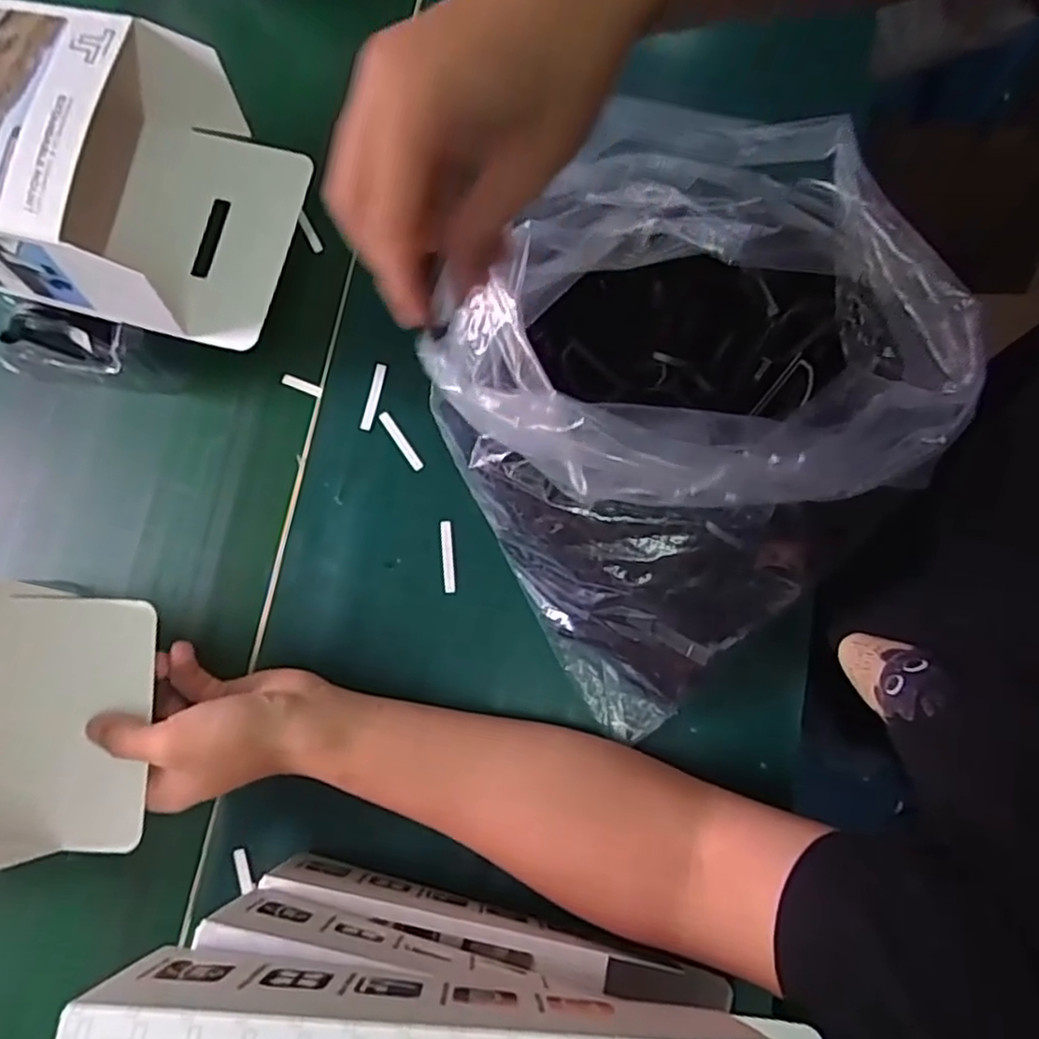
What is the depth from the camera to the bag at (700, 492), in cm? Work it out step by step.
Opposite edges: (495, 542), (876, 182)
True size parallel to the image plane ~ 29.2 cm
Size in pixels = sqrt((876 - 495)**2 + (542 - 182)**2) = 524 px
Focal length ~ 680 px
Distance from the camera = focal length * true size / size in pixels = 680 * 29.2 / 524 = 37.9 cm
